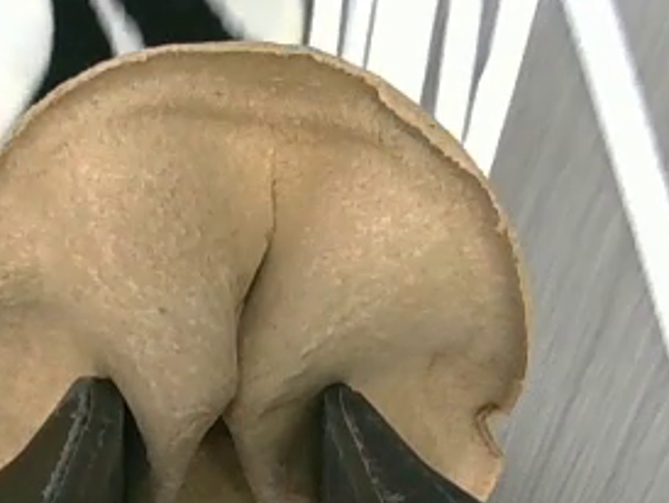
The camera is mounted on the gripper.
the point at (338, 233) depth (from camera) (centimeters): 12.8
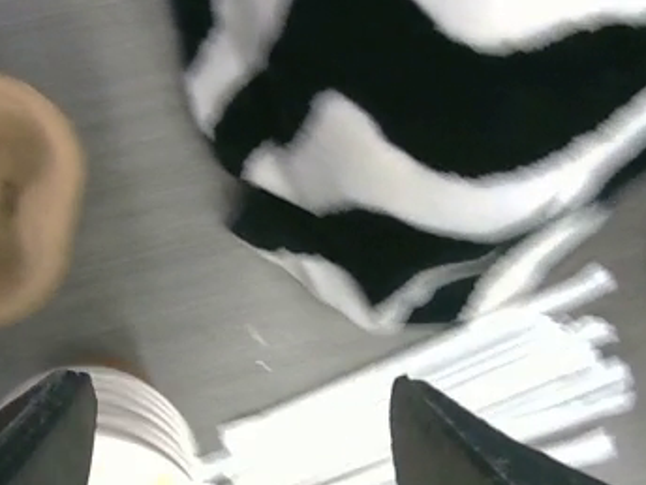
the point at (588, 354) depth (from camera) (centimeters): 44.2
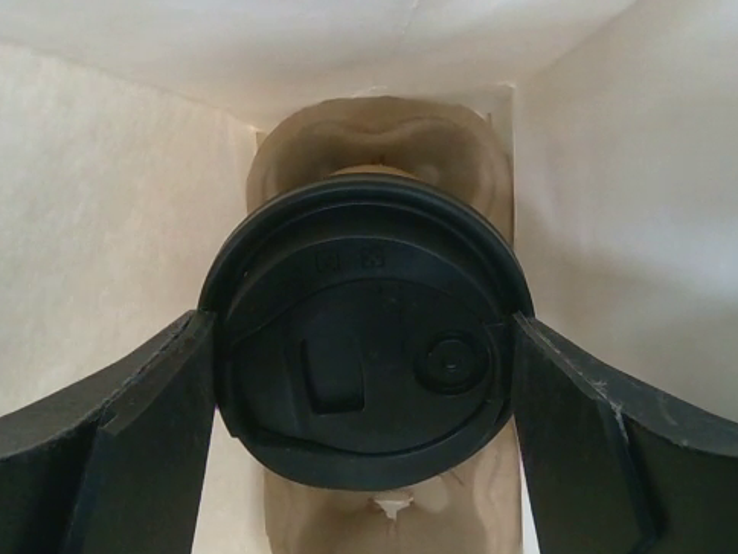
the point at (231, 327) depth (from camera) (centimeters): 14.0
